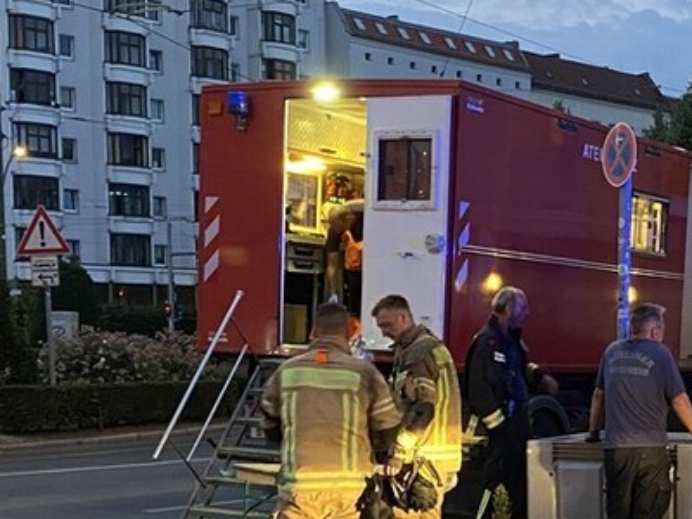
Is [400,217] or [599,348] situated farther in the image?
[599,348]

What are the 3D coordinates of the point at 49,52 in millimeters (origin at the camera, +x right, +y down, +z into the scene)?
(-14454, -10051, 61353)

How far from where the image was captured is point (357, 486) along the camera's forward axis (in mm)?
6202

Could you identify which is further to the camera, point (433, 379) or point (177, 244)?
point (177, 244)

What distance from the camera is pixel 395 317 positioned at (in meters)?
7.46

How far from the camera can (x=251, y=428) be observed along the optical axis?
9.85 metres

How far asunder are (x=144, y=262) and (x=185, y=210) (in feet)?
12.7

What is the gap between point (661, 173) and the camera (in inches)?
534

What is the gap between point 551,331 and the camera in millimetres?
11654

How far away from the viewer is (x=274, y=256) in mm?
10734

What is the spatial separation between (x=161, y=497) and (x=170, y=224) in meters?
54.5

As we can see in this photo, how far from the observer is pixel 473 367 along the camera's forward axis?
28.8ft

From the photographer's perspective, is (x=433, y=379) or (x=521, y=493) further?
(x=521, y=493)

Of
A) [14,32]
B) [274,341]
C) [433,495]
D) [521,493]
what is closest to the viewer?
[433,495]

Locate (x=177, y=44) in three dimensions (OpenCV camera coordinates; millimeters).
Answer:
(-8848, -11237, 66353)

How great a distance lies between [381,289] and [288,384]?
3973 mm

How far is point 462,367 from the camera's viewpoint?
32.4ft

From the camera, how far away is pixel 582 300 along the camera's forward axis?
12146mm

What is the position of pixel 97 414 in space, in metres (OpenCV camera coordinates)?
(-3.84, 2.39, 19.26)

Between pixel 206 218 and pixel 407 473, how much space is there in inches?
181

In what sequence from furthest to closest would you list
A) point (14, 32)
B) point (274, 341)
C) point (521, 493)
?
1. point (14, 32)
2. point (274, 341)
3. point (521, 493)

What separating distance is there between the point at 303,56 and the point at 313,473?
68.6 m

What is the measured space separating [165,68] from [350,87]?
58.0m
